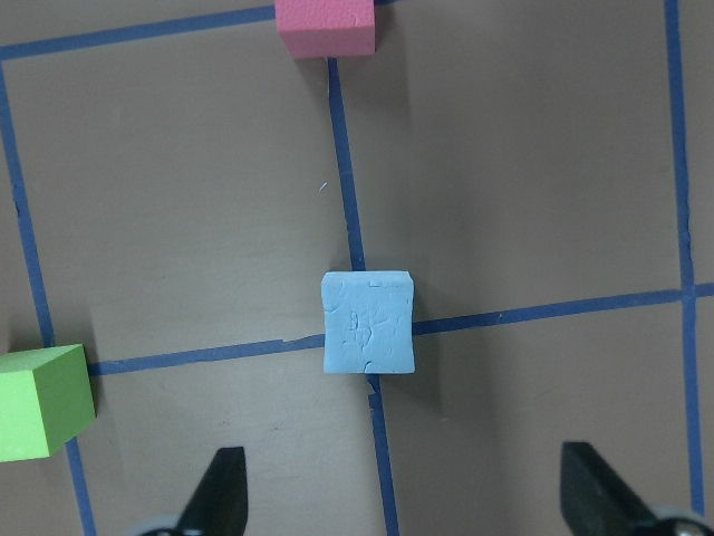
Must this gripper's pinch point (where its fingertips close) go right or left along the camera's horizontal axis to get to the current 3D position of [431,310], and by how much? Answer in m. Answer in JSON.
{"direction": "right", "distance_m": 0.041}

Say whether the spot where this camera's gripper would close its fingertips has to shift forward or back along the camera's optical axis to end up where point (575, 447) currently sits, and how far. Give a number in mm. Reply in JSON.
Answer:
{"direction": "back", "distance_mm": 22}

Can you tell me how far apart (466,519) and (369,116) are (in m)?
0.32

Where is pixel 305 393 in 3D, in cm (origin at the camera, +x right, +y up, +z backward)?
(-4.2, -9.5, -39.9)

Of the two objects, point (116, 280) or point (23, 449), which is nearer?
point (23, 449)

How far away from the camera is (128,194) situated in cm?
38.2

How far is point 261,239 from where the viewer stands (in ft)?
1.26

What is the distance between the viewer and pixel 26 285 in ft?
1.28

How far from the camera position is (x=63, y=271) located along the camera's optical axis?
389mm

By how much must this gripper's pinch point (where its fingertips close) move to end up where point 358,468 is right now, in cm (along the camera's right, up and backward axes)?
(-1.3, -9.8, -24.5)

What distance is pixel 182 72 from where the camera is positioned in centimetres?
37.1

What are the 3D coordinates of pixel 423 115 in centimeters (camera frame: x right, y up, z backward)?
(4.6, 11.1, -37.3)

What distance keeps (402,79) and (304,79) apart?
0.07m

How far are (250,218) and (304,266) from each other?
0.174 ft

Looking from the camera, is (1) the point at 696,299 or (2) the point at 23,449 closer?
(2) the point at 23,449

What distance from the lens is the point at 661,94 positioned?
0.37 m

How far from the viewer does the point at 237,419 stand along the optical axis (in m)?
0.40

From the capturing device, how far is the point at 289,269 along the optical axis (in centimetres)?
38.8

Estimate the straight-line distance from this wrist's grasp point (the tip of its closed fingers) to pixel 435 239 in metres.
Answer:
0.24

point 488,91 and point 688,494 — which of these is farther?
point 688,494

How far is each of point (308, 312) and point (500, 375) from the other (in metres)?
0.15

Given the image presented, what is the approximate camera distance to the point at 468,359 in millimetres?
394

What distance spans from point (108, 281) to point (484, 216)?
286 millimetres

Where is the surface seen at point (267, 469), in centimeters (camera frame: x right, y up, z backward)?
(-7.3, -15.7, -40.7)

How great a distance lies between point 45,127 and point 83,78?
0.05 meters
